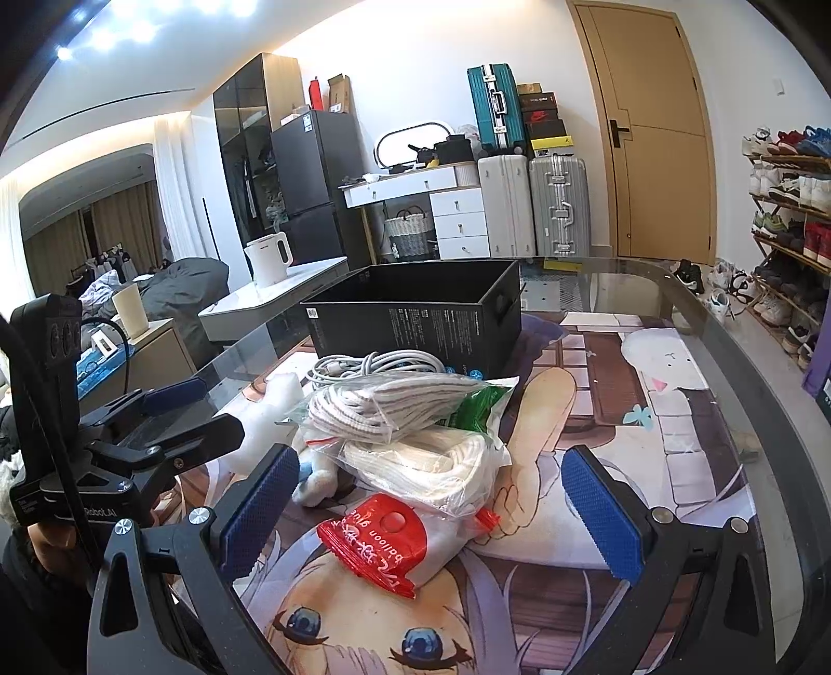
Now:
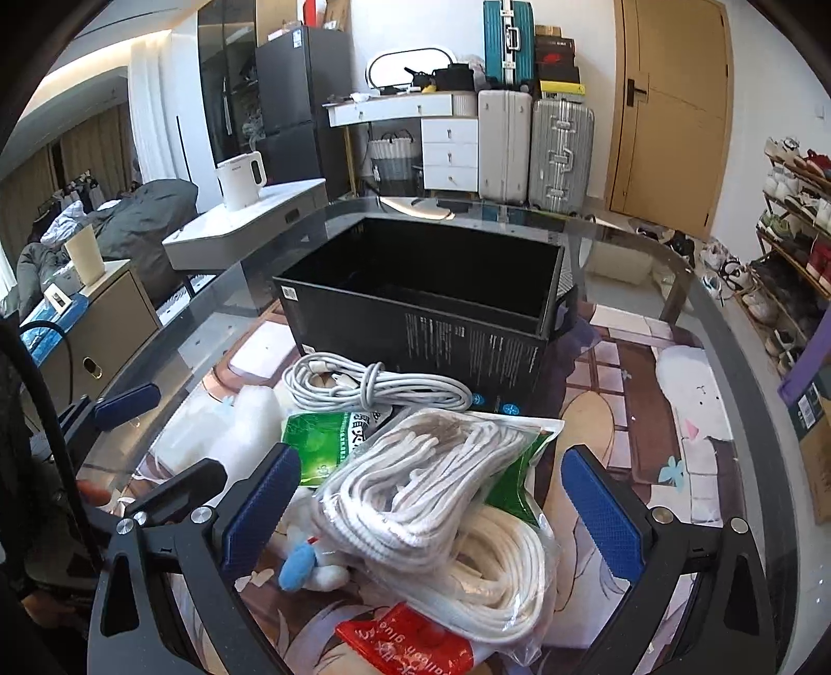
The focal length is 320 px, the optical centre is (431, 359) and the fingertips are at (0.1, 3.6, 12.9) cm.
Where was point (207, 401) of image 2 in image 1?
[246, 404]
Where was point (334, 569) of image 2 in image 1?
[323, 472]
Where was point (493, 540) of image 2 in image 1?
[446, 444]
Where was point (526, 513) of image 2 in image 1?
[479, 431]
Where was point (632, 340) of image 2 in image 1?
[600, 330]
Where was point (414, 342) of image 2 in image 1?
[398, 332]
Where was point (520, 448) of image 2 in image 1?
[471, 387]
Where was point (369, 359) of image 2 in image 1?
[369, 355]
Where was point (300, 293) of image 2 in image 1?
[320, 312]
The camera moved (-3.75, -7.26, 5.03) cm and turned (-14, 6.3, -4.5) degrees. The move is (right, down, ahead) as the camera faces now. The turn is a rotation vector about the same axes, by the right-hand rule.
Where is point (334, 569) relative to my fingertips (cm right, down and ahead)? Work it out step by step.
Same point in image 1: (323, 472)
Lens distortion: too large to triangulate
Depth by eye ≈ 10.9 cm
Right of the camera ≈ -4.1 cm
Down from the camera ≈ 8.8 cm
From the fingertips = (right, down, depth) - fingertips = (-4.1, 8.8, 10.9) - (0.1, 3.6, 12.9) = (-4.2, 5.2, -2.0) cm
Between the fingers? no
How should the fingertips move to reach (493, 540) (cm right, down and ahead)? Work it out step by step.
Same point in image 1: (446, 444)
Lens distortion: too large to triangulate
Depth by eye ≈ 11.6 cm
Right of the camera ≈ 2.6 cm
Down from the camera ≈ 7.5 cm
From the fingertips = (right, down, depth) - fingertips = (2.6, 7.5, 11.6) - (0.1, 3.6, 12.9) = (2.5, 3.9, -1.3) cm
Between the fingers? no
